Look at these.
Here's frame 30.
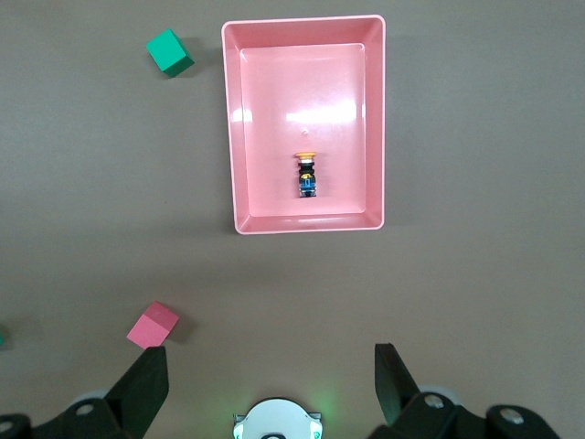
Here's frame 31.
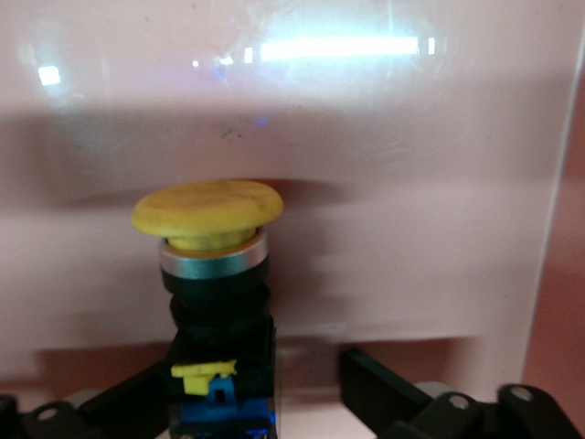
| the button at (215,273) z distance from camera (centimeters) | 9 |
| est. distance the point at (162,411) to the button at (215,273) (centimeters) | 6 |
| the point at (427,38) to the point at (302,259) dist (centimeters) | 8 |
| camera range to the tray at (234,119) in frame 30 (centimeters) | 58 |
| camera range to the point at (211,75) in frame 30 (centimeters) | 62 |
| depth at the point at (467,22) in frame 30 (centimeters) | 59 |
